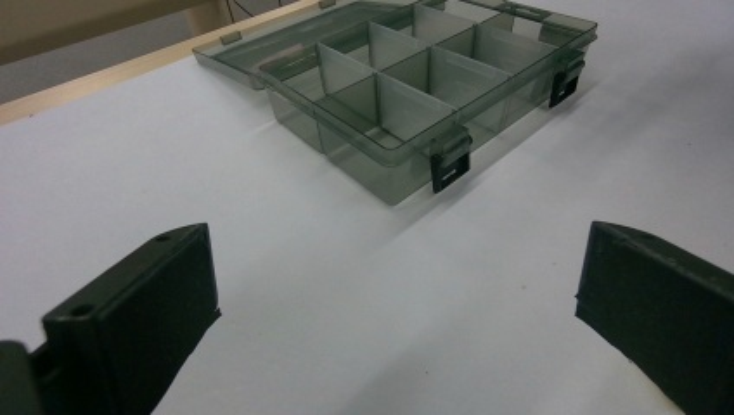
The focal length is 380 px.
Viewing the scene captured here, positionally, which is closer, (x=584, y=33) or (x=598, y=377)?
(x=598, y=377)

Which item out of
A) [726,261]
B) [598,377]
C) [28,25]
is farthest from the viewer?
[28,25]

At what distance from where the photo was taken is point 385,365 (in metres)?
0.155

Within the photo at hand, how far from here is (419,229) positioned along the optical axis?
20.2cm

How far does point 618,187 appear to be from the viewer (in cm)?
21.4

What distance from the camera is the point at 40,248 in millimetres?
209

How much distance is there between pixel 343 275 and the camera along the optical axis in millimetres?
185

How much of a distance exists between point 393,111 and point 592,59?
20.1cm

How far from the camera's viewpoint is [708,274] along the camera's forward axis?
2.43 inches

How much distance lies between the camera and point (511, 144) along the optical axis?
0.245 meters

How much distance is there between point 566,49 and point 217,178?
23.5 cm

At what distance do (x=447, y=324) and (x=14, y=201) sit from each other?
0.274 m

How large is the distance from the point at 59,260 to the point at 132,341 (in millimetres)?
190

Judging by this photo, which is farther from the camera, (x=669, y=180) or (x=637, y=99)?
(x=637, y=99)

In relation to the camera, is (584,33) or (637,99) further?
(637,99)

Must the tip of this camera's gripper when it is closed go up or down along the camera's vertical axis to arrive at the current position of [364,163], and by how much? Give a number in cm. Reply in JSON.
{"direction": "up", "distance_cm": 3.3}

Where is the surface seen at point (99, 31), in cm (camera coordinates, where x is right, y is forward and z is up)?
(-97.0, 135.3, 64.1)

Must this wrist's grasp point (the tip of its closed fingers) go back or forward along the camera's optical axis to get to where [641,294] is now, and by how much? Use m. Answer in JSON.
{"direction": "back", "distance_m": 0.044}

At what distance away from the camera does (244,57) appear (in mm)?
344

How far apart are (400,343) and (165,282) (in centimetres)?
11.3

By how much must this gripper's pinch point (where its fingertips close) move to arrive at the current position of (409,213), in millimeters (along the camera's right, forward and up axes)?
(14, 96, 4)

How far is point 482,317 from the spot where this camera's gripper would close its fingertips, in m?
0.078

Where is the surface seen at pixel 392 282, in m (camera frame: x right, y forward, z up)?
(0.012, 0.181, -0.036)

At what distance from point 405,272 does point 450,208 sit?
49 mm

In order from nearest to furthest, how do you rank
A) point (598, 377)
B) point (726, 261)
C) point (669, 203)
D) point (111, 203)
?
point (598, 377) → point (726, 261) → point (669, 203) → point (111, 203)

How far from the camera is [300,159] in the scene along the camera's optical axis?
0.813ft

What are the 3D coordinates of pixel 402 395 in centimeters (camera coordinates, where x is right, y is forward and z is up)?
(1.4, 14.7, -7.3)
